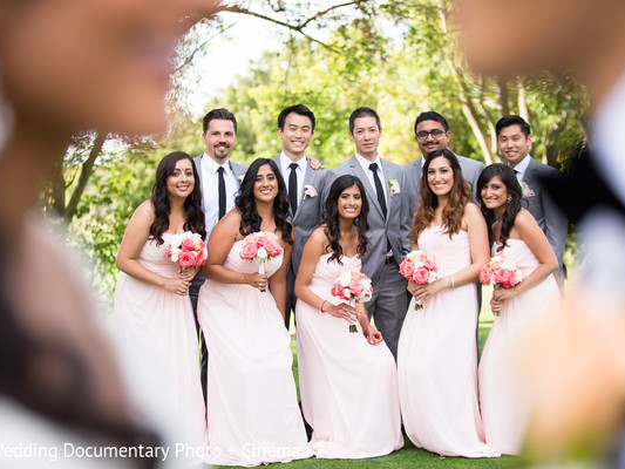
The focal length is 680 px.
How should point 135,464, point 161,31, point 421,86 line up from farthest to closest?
1. point 421,86
2. point 135,464
3. point 161,31

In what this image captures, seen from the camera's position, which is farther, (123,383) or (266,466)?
(266,466)

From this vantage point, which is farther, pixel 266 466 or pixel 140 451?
pixel 266 466

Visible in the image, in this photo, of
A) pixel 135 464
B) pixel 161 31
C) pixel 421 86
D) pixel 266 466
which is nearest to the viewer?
pixel 161 31

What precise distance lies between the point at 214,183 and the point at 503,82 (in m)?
6.99

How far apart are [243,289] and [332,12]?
129 inches

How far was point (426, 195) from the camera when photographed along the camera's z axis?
6.75 metres

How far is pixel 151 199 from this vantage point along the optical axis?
6.49m

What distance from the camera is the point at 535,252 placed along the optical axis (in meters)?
6.26

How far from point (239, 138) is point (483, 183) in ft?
90.4

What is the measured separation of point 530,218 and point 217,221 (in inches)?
127

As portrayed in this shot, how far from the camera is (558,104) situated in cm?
63

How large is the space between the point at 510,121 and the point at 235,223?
3.06m

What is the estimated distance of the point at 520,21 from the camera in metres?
0.48

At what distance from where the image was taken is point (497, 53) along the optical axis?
49cm

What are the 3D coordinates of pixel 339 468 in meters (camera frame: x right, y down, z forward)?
(0.23, 1.98, 5.79)

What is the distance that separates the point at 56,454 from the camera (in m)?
0.54

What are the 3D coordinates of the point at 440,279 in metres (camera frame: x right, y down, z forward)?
(1.19, 0.42, 6.36)

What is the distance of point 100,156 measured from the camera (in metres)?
0.65

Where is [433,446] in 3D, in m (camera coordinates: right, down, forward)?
(1.09, 1.91, 6.14)

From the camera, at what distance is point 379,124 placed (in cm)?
783

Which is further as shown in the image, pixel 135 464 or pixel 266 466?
pixel 266 466

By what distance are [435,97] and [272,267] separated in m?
9.72
